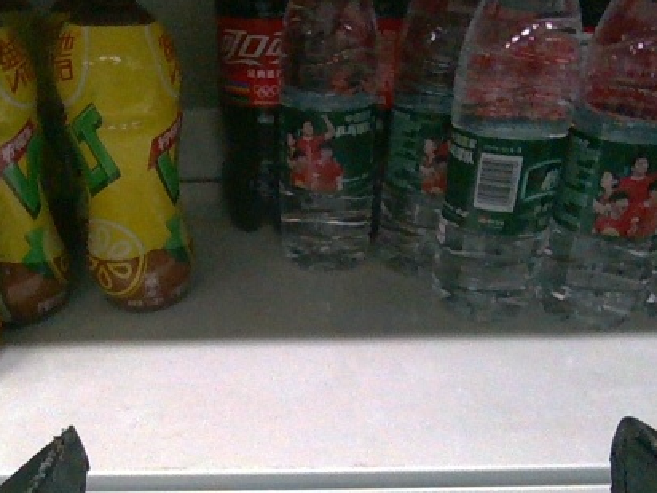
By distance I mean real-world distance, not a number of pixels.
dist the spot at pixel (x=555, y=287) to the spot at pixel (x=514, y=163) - 9.3 centimeters
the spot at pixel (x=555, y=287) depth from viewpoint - 40.8 centimeters
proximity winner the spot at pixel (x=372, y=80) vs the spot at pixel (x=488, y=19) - the spot at pixel (x=488, y=19)
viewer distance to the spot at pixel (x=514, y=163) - 36.4 centimeters
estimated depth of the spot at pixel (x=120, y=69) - 34.0 centimeters
